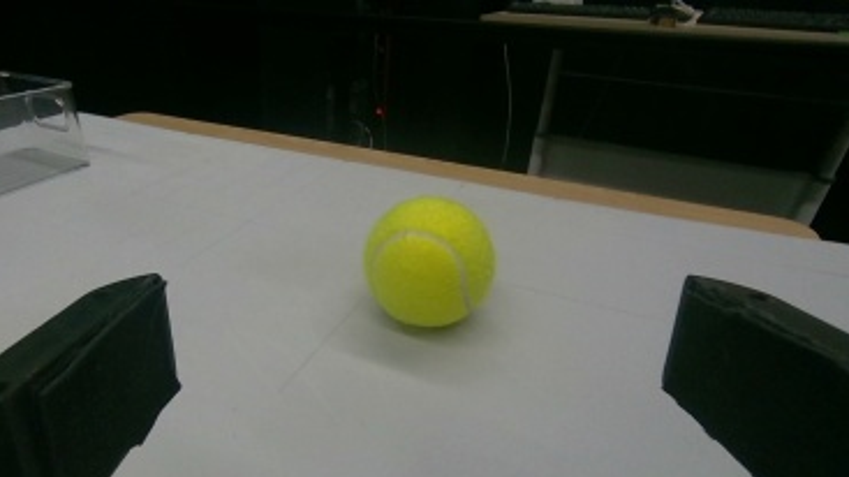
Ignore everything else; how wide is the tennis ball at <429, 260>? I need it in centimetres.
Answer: ~6 centimetres
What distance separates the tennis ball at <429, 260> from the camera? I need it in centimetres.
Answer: ~23 centimetres
